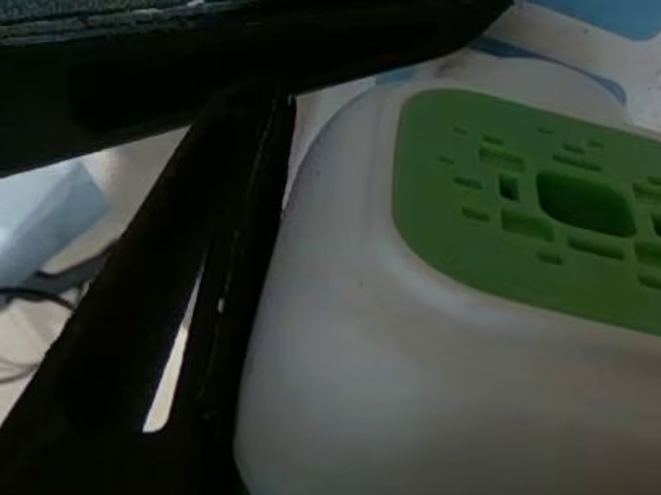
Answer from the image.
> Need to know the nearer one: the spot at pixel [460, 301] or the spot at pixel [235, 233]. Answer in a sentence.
In the depth comparison of the spot at pixel [460, 301] and the spot at pixel [235, 233], the closer one is the spot at pixel [460, 301].
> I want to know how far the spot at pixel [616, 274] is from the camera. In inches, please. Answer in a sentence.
Along the camera's viewing axis, the spot at pixel [616, 274] is 3.2 inches out.
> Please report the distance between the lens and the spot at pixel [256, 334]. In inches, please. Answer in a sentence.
Along the camera's viewing axis, the spot at pixel [256, 334] is 3.4 inches out.
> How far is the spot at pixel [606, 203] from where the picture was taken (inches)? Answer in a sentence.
The spot at pixel [606, 203] is at a depth of 3.6 inches.
